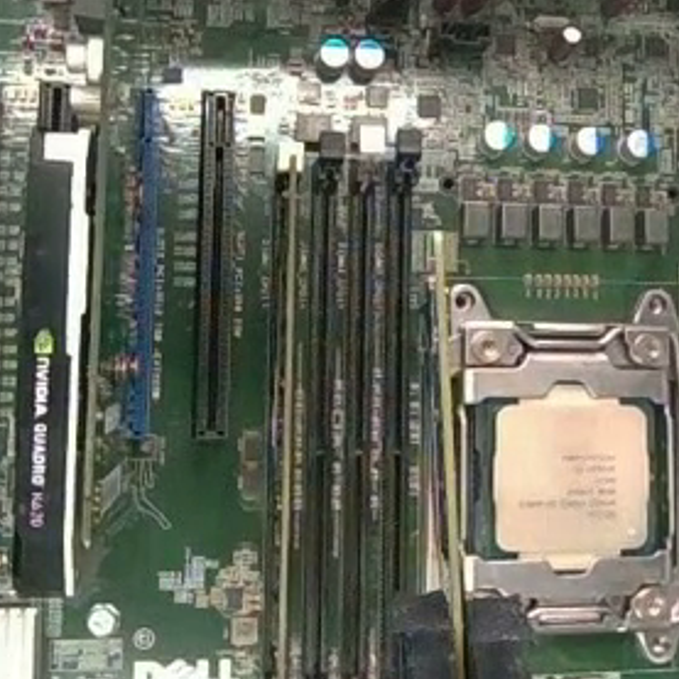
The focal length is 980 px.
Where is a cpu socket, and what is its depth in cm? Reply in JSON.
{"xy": [577, 413], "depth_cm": 26.2}
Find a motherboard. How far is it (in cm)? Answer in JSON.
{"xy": [158, 314], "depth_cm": 25.3}
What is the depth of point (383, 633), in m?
0.253
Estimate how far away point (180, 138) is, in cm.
25.8
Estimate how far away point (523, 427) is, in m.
0.259
